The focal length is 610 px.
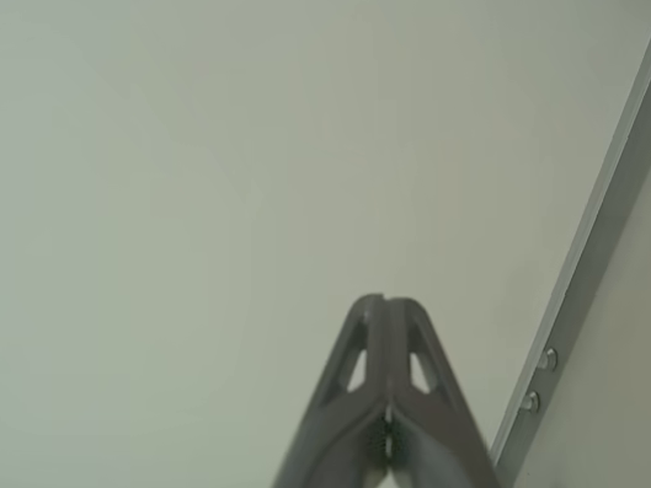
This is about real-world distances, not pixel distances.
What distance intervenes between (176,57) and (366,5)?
16.8 cm

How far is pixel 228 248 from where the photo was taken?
62.1 cm

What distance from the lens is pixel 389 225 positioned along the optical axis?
622 millimetres

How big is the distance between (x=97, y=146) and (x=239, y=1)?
173 millimetres

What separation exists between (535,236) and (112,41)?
46.4 cm

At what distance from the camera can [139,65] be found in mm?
517

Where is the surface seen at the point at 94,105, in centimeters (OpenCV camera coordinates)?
(-19.1, -11.5, 51.9)

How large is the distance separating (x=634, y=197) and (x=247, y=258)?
0.397 m

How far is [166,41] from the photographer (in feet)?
1.699

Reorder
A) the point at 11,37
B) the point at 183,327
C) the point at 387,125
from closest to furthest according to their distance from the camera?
1. the point at 11,37
2. the point at 387,125
3. the point at 183,327

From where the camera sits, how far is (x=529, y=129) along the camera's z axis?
1.940ft

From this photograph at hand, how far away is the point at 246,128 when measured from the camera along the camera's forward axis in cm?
55.6

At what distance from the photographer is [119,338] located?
0.654 meters

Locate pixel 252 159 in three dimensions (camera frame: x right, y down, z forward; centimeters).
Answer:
(-6.6, -7.9, 57.5)

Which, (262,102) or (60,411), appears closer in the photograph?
(262,102)

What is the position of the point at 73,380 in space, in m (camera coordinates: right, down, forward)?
(-0.274, 0.150, 0.673)

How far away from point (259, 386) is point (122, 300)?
19.4 centimetres

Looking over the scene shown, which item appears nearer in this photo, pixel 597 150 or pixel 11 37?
pixel 11 37

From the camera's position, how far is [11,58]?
1.652ft

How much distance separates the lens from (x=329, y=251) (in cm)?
62.4

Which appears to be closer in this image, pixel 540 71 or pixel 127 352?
pixel 540 71

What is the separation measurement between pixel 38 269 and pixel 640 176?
58.3 cm

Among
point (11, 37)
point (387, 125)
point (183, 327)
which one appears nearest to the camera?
point (11, 37)
